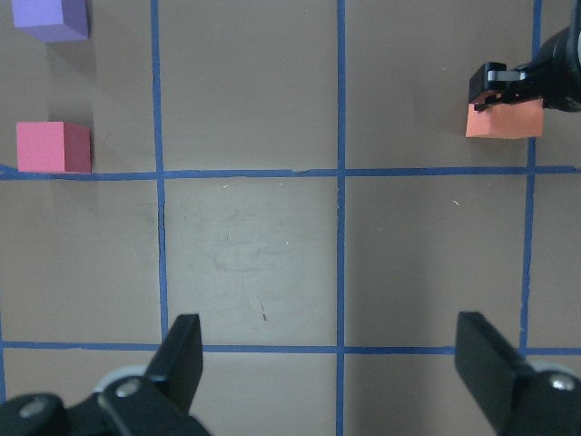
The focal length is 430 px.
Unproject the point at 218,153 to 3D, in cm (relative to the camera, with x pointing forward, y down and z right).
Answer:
(55.8, -8.3, -10.5)

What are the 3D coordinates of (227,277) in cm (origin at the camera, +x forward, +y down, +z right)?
(57.3, 8.2, -9.5)

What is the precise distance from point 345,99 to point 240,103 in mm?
136

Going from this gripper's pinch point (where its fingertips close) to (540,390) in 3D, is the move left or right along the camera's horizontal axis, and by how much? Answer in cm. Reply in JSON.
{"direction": "right", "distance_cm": 4.4}

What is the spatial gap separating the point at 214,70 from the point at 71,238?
29.9 cm

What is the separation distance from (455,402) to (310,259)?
0.28 meters

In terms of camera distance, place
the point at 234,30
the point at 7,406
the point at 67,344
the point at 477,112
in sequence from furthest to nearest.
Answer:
the point at 67,344
the point at 234,30
the point at 477,112
the point at 7,406

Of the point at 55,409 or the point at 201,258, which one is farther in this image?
the point at 201,258

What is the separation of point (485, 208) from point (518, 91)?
0.583 ft

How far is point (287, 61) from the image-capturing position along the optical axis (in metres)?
0.54

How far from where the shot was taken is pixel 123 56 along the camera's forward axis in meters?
0.55

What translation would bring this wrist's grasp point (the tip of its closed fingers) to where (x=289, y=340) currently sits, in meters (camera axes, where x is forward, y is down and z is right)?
(0.416, 0.129, -0.023)

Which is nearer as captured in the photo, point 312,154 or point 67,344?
point 312,154

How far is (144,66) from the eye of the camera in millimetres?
553

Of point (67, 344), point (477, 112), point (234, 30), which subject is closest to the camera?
point (477, 112)

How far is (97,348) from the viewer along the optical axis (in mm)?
591

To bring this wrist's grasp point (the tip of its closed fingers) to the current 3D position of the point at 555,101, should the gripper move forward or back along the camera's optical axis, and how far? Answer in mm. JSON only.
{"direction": "forward", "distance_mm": 212}

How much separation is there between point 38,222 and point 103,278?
117 mm

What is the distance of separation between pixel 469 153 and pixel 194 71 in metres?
0.37

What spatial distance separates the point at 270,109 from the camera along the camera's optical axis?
0.55m

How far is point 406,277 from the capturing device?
1.835 ft

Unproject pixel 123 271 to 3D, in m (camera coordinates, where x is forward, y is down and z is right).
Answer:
(0.579, 0.074, -0.239)

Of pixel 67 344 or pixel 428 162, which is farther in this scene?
pixel 67 344

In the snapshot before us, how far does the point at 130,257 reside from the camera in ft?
1.89

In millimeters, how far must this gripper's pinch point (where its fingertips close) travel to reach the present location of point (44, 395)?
93

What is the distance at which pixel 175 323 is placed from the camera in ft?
0.45

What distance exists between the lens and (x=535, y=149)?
1.762ft
